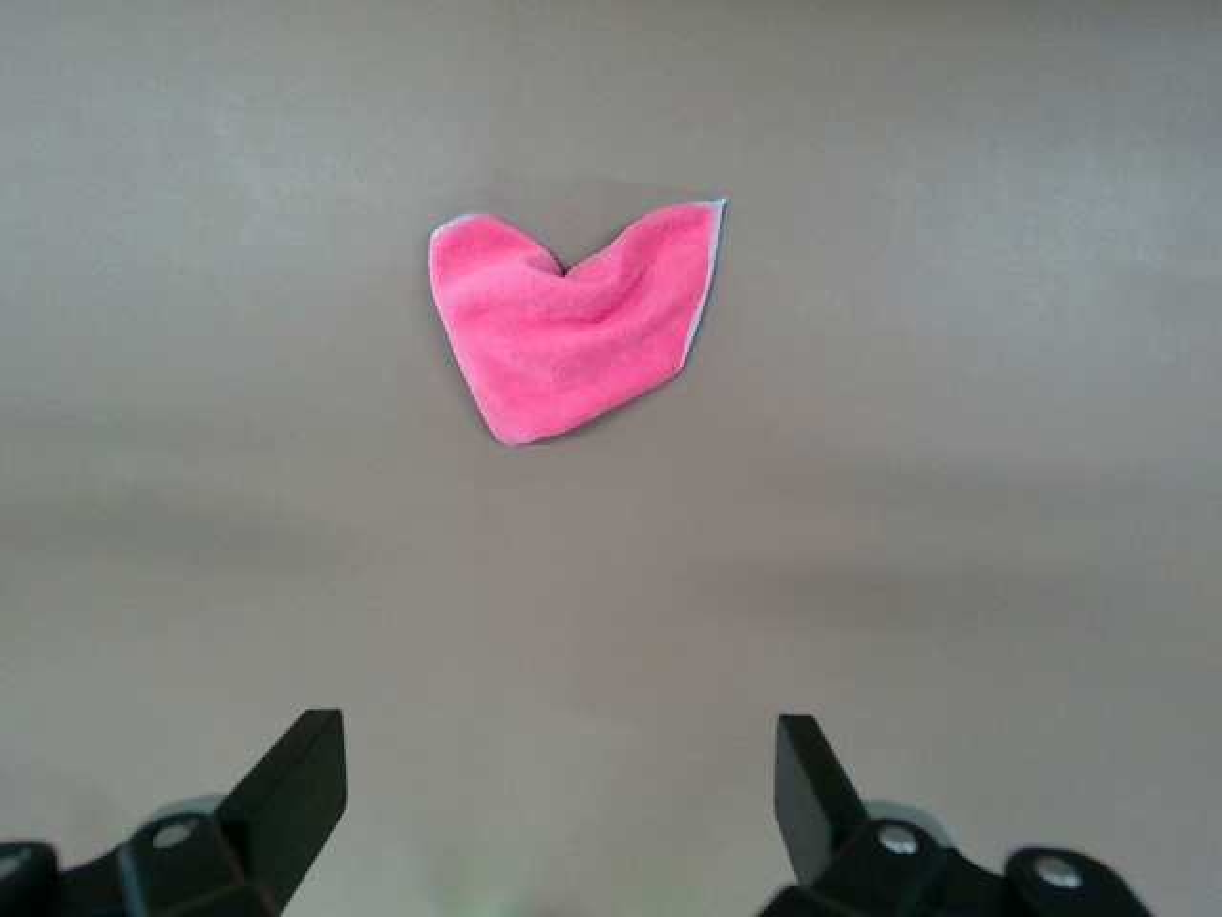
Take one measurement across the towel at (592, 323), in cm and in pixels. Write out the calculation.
True size ≈ 18.5 cm
Opposite edges: (447, 332), (699, 317)
Size in the image = √((699 - 447)² + (332 - 317)²) = 252 px
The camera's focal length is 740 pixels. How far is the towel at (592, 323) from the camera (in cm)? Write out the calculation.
Depth = focal length · true size / size in the image = 740 · 18.5 / 252 = 54.3 cm
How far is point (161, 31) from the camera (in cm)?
50.9
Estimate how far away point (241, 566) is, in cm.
59.8
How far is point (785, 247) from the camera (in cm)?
53.9
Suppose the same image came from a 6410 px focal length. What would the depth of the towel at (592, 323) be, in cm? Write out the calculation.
Depth = focal length · true size / size in the image = 6410 · 18.5 / 252 = 470.6 cm
